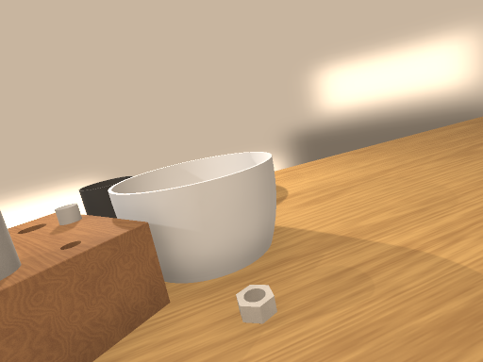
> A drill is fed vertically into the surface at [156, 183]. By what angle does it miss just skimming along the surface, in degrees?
~2°
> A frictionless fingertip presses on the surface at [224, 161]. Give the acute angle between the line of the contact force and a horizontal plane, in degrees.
~1°
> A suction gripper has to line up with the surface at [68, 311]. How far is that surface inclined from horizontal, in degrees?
~90°
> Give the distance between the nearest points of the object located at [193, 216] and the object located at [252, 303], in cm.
~4.4 cm
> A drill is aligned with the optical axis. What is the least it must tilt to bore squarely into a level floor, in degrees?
~78°
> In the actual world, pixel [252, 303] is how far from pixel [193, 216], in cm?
~8.3 cm
